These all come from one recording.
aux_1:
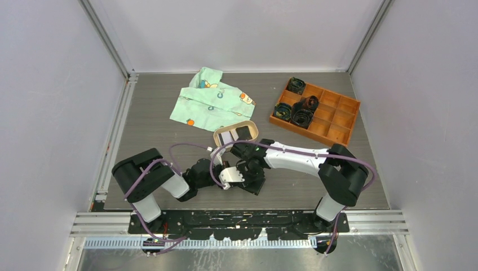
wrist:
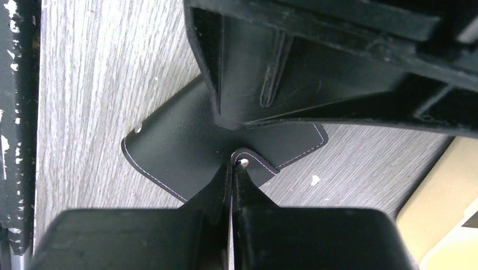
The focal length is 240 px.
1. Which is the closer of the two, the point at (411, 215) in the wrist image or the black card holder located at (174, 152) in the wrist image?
the black card holder located at (174, 152) in the wrist image
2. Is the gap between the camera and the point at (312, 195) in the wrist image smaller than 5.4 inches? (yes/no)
no
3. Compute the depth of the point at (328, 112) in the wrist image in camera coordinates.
3.2 inches
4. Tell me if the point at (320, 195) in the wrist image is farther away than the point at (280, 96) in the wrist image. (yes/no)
yes
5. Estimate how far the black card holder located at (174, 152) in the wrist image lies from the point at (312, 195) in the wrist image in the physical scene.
4.7 inches
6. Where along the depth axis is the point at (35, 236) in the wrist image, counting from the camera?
8.2 inches
